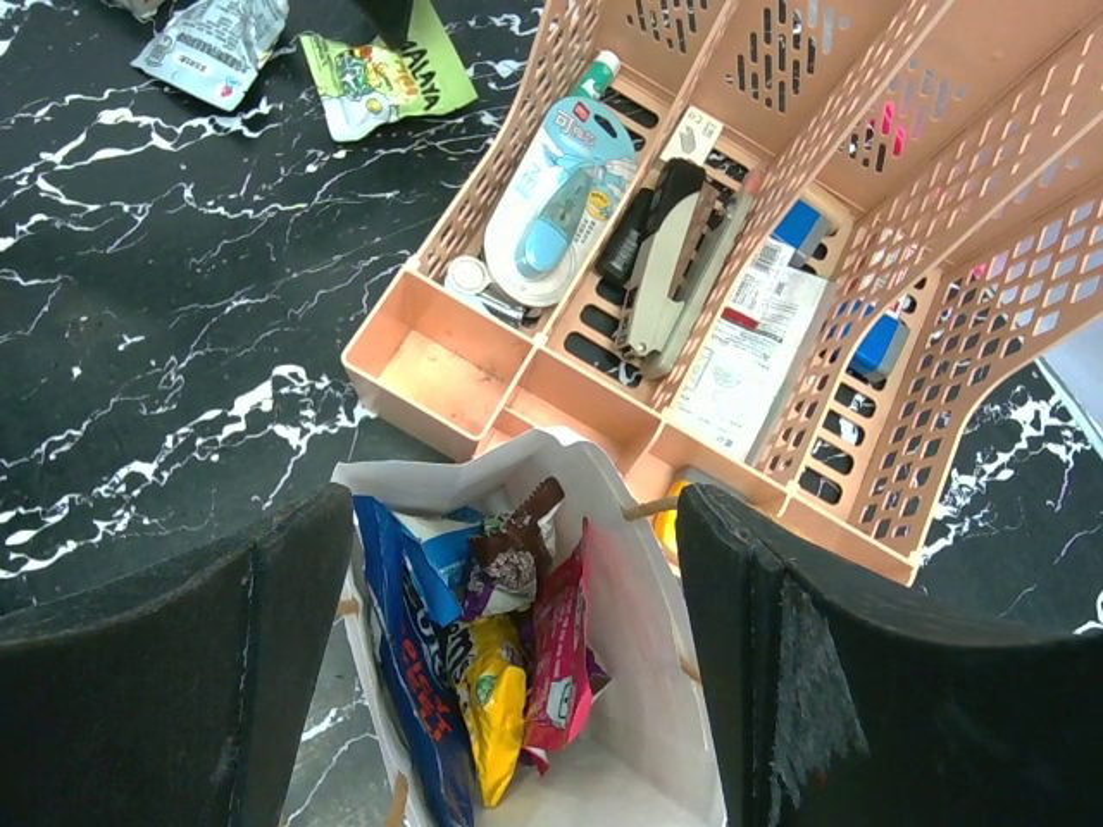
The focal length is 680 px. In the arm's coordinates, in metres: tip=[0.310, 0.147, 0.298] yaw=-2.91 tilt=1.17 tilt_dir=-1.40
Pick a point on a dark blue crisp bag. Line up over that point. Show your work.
Dark blue crisp bag: at (411, 653)
Going straight down, the gripper lands at: (474, 556)
Offset right in the image: about -0.024 m
Offset up in the image: about -0.038 m
Image right, in the arm's axes = (cos(yaw), sin(yaw)) = (cos(-2.91), sin(-2.91)) = (-0.973, -0.230)
Image up, in the arm's axes = (-sin(yaw), cos(yaw)) = (0.230, -0.973)
Move = offset right * image right + offset up * image up = -0.024 * (-0.973, -0.230) + (-0.038) * (0.230, -0.973) = (0.015, 0.042) m
Target = tip + move = (0.310, 0.147) + (0.015, 0.042) = (0.325, 0.189) m
Distance to move = sqrt(0.015^2 + 0.042^2) = 0.045 m
Lined up to begin with (within 0.02 m)? 0.045 >= 0.02, so no
